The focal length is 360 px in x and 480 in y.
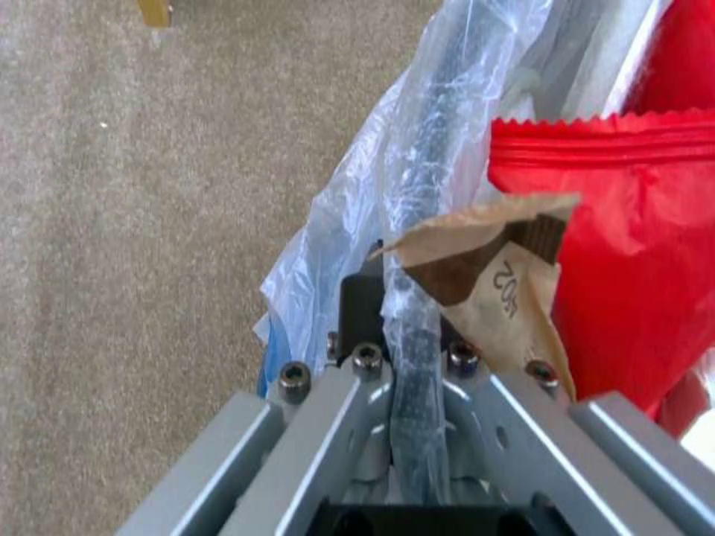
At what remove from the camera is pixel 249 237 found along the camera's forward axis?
0.37 meters

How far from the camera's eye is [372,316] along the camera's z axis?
11.0cm

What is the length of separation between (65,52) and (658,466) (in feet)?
1.79

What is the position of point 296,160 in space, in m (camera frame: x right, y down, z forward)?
(-0.067, -0.090, 0.400)

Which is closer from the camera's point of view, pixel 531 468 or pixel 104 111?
pixel 531 468

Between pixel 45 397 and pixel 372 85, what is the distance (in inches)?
15.74

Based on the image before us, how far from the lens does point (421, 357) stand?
0.10 metres

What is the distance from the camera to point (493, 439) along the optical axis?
88mm

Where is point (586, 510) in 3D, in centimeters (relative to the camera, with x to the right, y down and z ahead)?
(3.9, 3.0, 6.1)

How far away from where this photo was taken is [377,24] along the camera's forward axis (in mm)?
468

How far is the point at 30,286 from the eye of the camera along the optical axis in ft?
1.08

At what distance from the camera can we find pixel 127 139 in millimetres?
382

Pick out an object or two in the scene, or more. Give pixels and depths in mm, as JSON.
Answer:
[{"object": "red wrapper", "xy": [640, 246], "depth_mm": 98}]

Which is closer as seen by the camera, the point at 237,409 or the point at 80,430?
the point at 237,409

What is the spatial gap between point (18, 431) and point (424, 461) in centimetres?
36.4

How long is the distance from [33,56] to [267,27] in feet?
0.83

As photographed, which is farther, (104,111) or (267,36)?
(267,36)

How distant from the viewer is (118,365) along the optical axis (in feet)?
1.06
